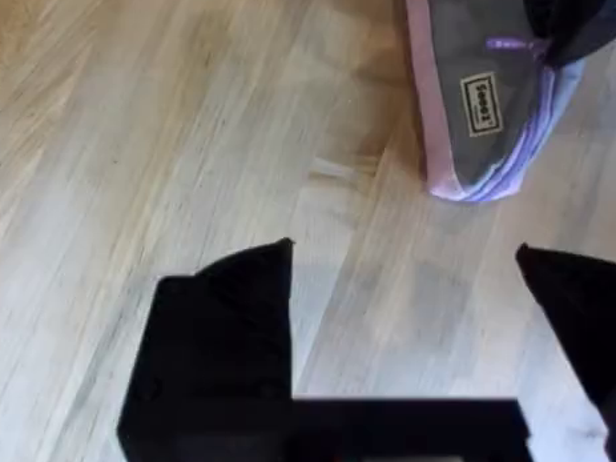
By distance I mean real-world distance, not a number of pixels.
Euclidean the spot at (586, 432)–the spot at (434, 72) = 26.8cm.
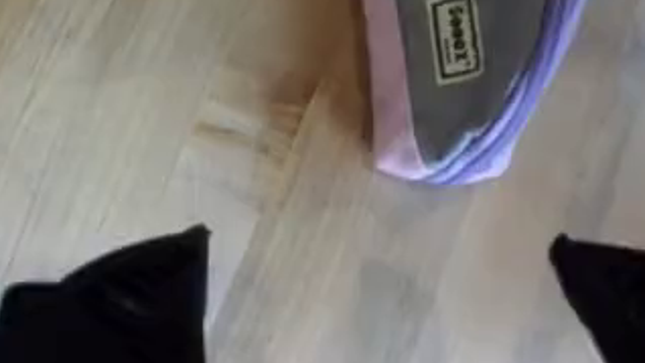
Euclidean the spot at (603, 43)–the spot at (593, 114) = 3.9cm.
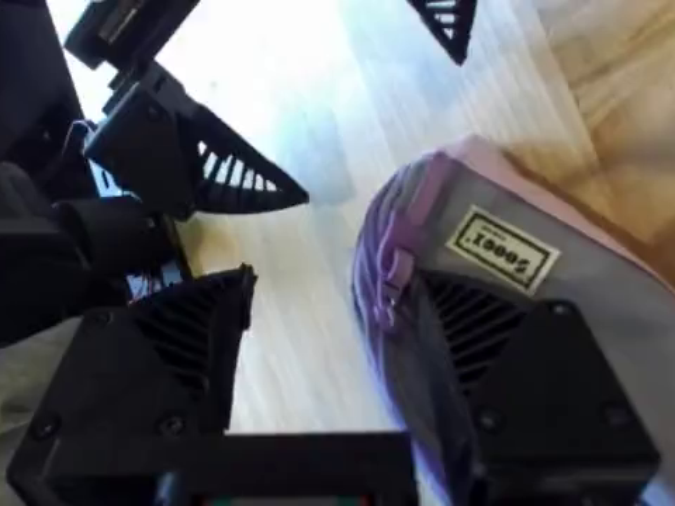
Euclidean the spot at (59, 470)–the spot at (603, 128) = 23.0cm.
